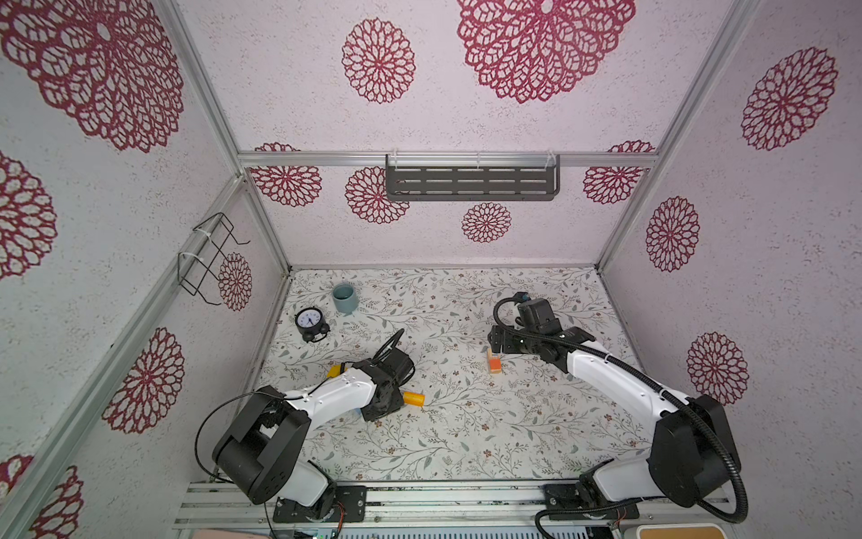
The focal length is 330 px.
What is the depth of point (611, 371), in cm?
53.3
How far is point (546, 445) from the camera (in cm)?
84.0
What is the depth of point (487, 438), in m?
0.85
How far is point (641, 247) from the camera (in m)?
1.07
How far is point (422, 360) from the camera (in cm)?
99.4
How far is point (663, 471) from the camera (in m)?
0.46
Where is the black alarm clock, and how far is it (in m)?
(310, 321), 1.049 m
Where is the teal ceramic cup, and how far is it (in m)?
(345, 295), 1.105 m
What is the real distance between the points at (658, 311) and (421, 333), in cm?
71.2
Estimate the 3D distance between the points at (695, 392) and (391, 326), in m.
0.85
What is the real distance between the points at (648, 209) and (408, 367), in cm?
88.8
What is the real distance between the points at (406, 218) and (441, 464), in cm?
75.6
